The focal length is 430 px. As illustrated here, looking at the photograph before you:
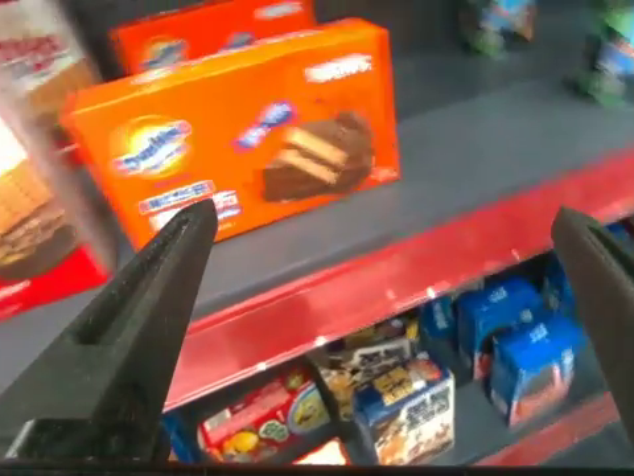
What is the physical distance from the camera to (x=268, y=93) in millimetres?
227

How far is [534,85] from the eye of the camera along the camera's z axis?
38.6cm

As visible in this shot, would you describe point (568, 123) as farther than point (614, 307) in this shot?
Yes

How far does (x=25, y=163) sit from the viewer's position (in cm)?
21.0

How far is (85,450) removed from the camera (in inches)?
2.70

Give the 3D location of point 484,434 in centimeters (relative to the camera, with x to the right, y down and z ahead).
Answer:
(20.1, 23.6, 51.1)

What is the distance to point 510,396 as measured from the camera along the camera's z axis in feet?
1.59

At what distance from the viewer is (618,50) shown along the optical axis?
1.032 feet

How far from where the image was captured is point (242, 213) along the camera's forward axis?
0.26 meters

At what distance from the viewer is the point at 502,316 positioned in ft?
1.68

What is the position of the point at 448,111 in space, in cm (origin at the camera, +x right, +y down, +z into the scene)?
(11.1, -10.7, 36.5)

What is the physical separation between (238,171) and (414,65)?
0.30 meters

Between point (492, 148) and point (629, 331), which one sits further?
point (492, 148)

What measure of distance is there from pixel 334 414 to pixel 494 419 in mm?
196

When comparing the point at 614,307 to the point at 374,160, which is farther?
the point at 374,160

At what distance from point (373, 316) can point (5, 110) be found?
19.8 cm
